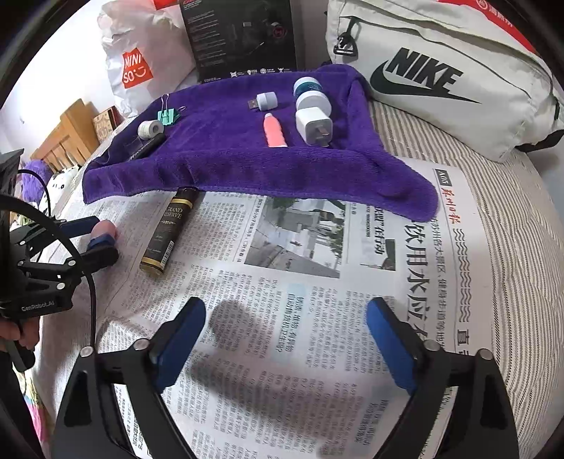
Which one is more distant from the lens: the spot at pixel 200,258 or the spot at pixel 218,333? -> The spot at pixel 200,258.
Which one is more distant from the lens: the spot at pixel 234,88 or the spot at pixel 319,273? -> The spot at pixel 234,88.
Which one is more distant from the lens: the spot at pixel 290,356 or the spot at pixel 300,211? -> The spot at pixel 300,211.
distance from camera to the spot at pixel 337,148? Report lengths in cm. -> 18.0 centimetres.
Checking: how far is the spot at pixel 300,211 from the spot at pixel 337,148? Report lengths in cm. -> 7.7 centimetres.
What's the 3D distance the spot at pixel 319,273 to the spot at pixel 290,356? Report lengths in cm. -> 5.1 centimetres.
